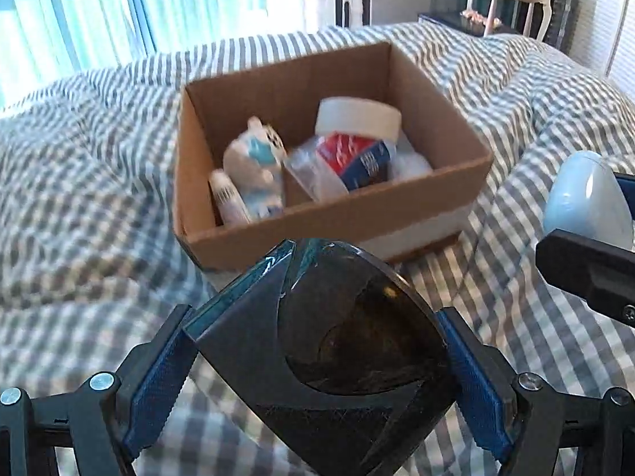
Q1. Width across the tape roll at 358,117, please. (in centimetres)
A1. 3

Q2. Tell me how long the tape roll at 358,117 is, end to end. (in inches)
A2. 3

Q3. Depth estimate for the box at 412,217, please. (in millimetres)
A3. 237

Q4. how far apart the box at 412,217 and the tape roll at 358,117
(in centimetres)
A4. 10

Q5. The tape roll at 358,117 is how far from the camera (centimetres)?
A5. 28

